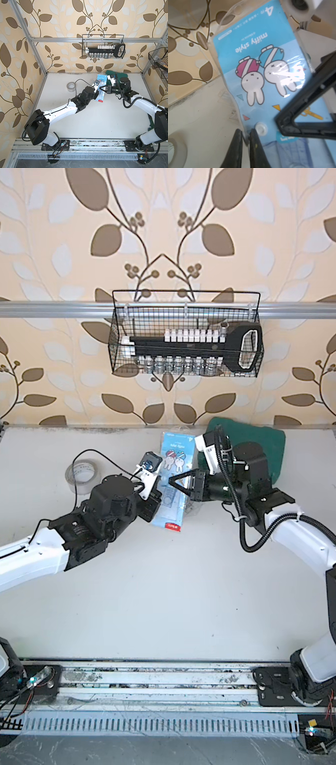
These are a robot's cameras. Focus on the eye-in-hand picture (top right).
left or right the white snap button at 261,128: right
